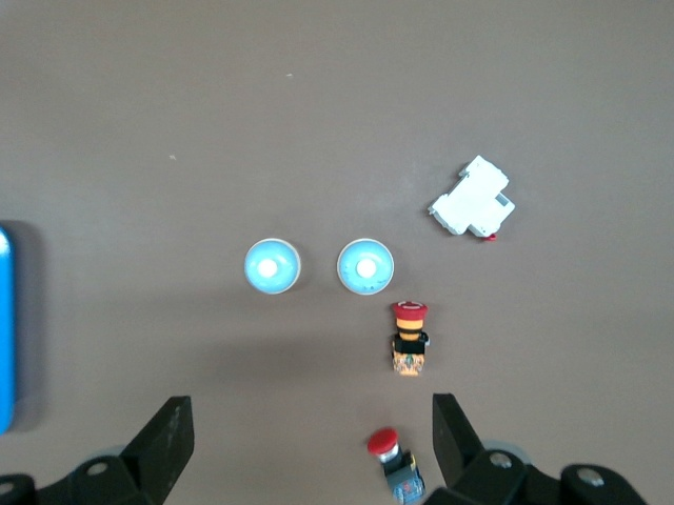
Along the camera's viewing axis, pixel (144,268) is 48.7 centimetres out.
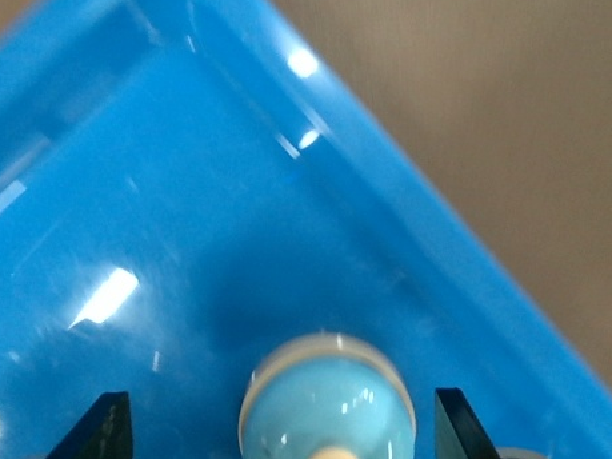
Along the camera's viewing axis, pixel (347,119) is 15.6 centimetres out.
